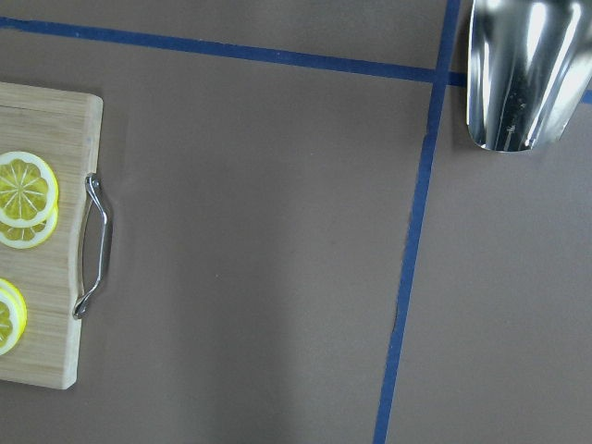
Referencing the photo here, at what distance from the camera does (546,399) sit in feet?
1.13

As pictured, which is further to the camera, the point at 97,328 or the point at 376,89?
the point at 97,328

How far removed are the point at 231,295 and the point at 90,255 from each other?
12.1cm

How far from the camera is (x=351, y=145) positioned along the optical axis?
1.105 ft

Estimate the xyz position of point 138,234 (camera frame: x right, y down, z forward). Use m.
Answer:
(-0.131, 0.011, 0.352)

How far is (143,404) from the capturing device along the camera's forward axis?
36.3 centimetres

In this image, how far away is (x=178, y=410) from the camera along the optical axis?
0.36m

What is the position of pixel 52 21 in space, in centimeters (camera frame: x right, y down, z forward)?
(-19.6, -16.0, 34.2)

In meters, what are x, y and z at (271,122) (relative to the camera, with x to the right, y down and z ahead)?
(-0.020, -0.078, 0.339)

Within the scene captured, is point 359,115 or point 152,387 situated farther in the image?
point 152,387

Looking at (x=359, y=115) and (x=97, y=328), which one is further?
(x=97, y=328)

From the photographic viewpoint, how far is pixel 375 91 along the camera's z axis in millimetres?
332

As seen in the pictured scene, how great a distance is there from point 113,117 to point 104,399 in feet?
0.78

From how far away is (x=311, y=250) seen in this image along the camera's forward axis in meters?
0.34

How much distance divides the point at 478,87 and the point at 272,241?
0.640 ft

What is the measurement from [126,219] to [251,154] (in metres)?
0.12

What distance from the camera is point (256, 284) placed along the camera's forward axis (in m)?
0.35

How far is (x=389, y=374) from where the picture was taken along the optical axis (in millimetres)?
350

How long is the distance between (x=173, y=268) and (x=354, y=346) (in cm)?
16.2

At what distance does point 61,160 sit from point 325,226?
0.698 feet

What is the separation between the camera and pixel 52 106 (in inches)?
13.05
